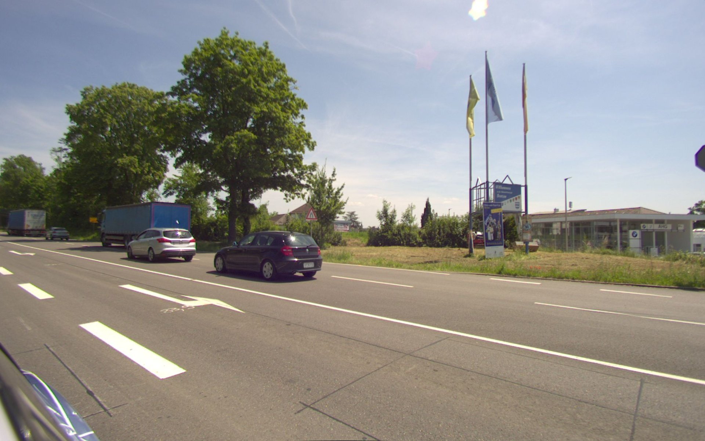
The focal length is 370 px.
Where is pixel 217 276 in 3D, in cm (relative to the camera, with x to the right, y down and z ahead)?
(-394, 168, 1112)

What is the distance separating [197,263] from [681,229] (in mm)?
70858

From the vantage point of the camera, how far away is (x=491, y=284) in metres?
10.4

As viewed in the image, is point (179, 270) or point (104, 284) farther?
point (179, 270)

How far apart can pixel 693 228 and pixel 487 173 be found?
56140 millimetres

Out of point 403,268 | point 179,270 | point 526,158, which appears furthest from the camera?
point 526,158

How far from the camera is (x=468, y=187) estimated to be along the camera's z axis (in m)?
23.4

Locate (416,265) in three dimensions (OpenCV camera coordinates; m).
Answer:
(3.19, 2.04, 16.84)

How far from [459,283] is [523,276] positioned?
3.37 meters

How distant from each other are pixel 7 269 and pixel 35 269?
1.45 meters

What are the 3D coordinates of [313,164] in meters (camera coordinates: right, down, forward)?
(-2.82, -4.40, 30.28)

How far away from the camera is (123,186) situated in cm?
4352

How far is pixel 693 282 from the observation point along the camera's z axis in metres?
11.2

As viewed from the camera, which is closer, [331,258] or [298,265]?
[298,265]

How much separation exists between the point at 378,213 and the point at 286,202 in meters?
9.94

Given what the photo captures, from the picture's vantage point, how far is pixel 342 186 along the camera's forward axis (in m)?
28.7

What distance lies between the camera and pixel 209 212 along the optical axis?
42.6 meters

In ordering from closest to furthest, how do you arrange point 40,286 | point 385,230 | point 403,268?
1. point 40,286
2. point 403,268
3. point 385,230

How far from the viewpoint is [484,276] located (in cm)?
1256

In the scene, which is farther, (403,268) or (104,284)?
(403,268)

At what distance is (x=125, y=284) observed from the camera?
9185mm

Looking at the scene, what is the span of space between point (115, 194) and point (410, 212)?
3418 centimetres

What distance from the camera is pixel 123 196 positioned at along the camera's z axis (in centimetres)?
4338
